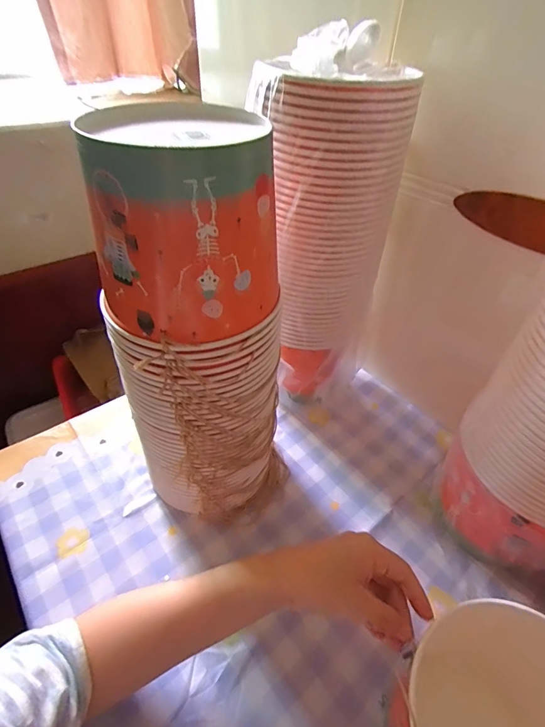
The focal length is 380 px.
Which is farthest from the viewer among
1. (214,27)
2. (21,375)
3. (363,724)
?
(214,27)

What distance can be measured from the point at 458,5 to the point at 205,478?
0.646m

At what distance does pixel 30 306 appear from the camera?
839 mm

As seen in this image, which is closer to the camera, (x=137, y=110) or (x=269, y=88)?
(x=137, y=110)

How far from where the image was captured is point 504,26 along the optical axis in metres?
0.471

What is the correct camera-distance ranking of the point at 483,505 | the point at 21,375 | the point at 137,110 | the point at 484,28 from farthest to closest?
1. the point at 21,375
2. the point at 484,28
3. the point at 483,505
4. the point at 137,110

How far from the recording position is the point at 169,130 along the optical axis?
0.279 metres

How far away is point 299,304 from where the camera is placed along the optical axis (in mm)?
466

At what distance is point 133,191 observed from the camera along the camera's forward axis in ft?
0.759

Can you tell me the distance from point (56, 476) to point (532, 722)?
55.7 centimetres

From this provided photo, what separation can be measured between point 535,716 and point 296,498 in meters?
0.290

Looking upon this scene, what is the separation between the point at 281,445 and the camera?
562 mm

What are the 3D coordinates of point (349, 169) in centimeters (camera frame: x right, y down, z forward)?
(7.5, -19.0, 36.8)

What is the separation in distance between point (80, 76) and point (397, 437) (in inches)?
60.55

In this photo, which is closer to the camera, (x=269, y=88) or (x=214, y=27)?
(x=269, y=88)

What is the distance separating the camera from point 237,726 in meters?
0.340

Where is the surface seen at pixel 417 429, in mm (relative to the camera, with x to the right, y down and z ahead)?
(232, 106, 602)

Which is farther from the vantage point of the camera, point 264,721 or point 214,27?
point 214,27

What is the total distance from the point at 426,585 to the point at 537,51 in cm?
66.7

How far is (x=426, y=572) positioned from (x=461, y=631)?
0.291 ft

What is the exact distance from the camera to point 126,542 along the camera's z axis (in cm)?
44.6

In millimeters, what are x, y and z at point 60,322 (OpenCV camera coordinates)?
(-519, -101, 923)

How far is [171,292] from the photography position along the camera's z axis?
0.862ft
